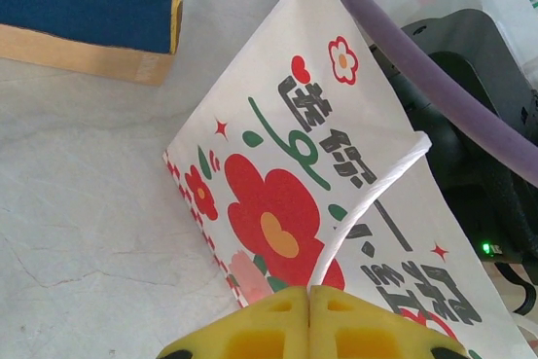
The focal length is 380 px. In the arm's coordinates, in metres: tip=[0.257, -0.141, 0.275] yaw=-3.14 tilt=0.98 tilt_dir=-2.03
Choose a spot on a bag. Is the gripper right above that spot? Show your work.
Bag: pixel (292, 152)
Going straight down, the gripper lands at: (123, 313)
Gap right in the image ≈ 0.024 m
Gap up in the image ≈ 0.065 m
Image right, in the arm's axes = (cos(yaw), sin(yaw)) = (cos(-3.14), sin(-3.14)) = (-1.000, -0.002)
Image up, in the arm's axes = (-sin(yaw), cos(yaw)) = (0.002, -1.000)
Move = gap right · image right + gap up · image up = 0.024 · (-1.000, -0.002) + 0.065 · (0.002, -1.000) = (-0.024, -0.065) m
New position = tip + move = (0.257, -0.141) + (-0.024, -0.065) = (0.233, -0.206) m
Length of the move = √((-0.024)² + (-0.065)²) = 0.069 m
Lined up (within 0.02 m)? 0.069 ≥ 0.02, so no
